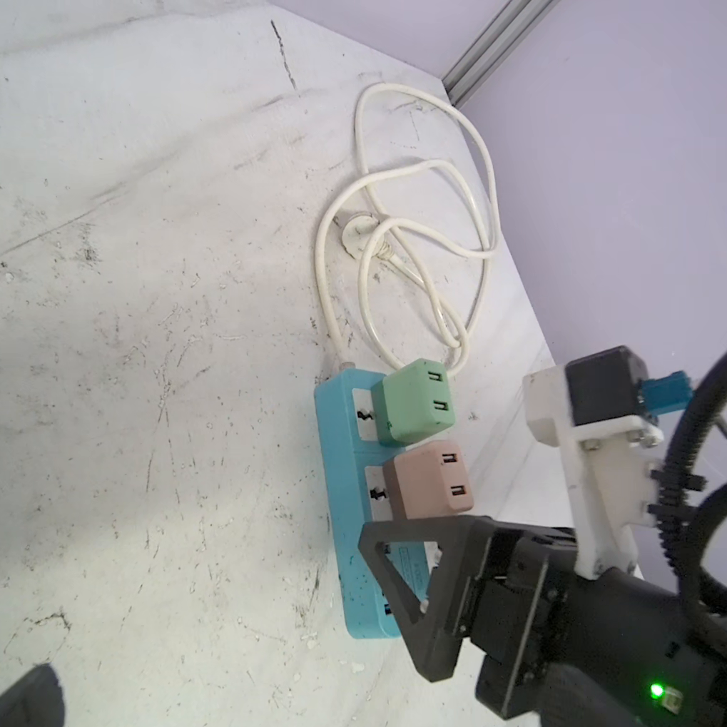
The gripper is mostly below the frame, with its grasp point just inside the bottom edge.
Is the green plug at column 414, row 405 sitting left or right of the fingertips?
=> right
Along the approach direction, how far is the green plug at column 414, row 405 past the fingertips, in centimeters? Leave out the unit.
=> 20.4
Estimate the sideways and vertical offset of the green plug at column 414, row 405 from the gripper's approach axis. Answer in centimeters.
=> right 6.6, down 3.6
